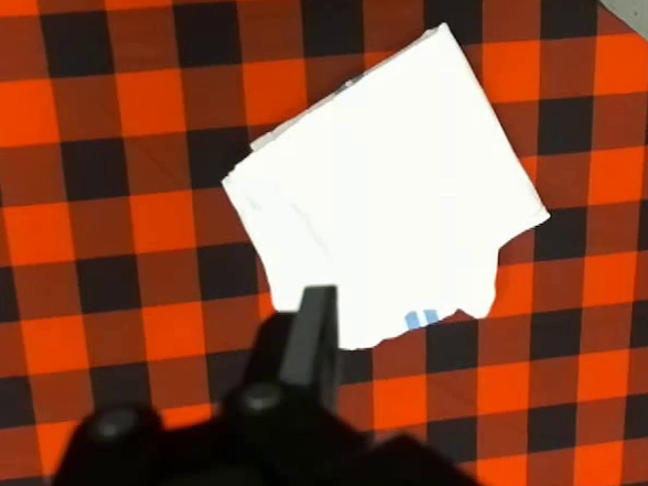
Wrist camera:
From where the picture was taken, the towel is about 56.8cm away.
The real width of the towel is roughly 19.5cm.
